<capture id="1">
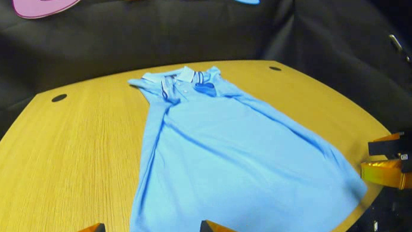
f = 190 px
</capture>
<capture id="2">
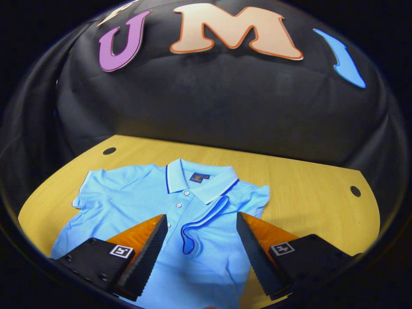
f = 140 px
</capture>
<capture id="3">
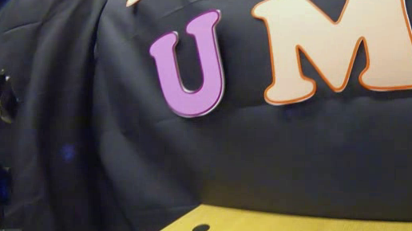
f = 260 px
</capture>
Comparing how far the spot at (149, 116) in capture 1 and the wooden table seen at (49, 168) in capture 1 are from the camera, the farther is the spot at (149, 116) in capture 1.
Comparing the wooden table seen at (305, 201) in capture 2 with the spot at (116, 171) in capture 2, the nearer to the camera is the wooden table seen at (305, 201) in capture 2.
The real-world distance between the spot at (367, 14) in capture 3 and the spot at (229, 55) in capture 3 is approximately 326 millimeters.
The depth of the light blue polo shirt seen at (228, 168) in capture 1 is 247 millimeters.
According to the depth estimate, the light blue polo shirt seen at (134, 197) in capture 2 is 243 millimeters from the camera.
